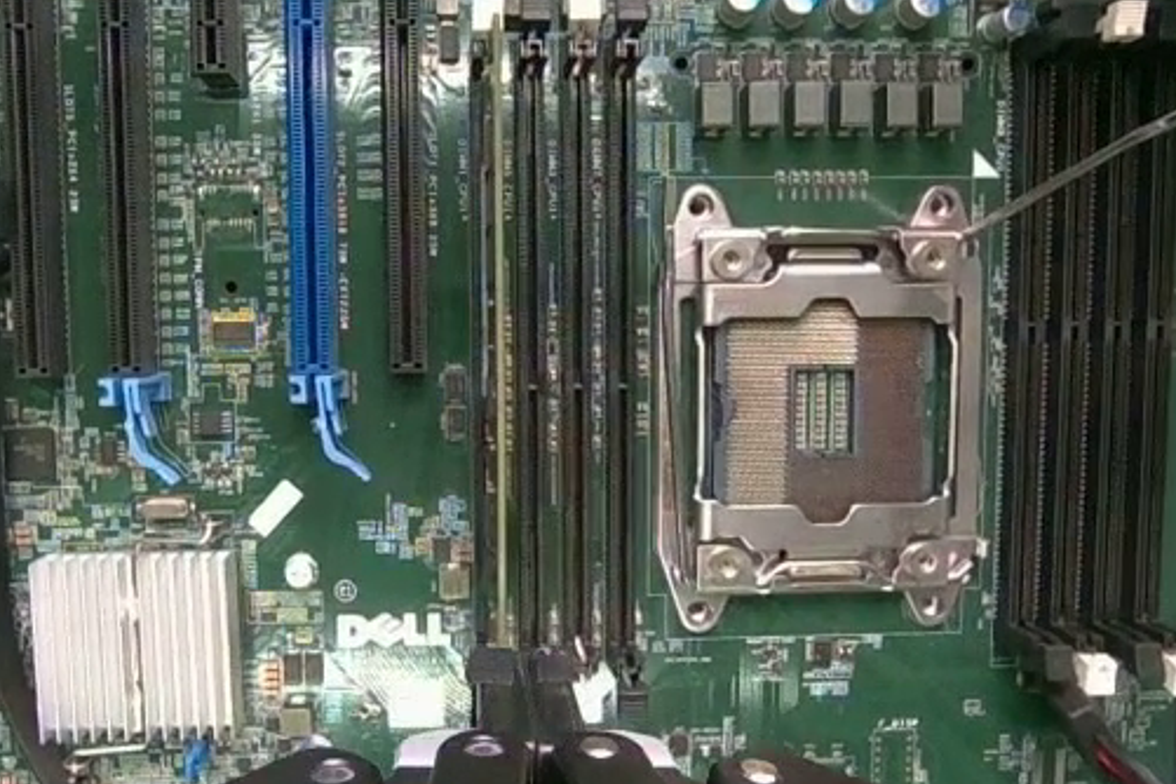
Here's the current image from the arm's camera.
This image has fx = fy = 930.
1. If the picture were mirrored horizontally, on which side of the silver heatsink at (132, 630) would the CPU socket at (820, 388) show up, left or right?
left
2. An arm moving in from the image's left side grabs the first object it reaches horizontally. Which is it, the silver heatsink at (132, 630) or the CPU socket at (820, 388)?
the silver heatsink
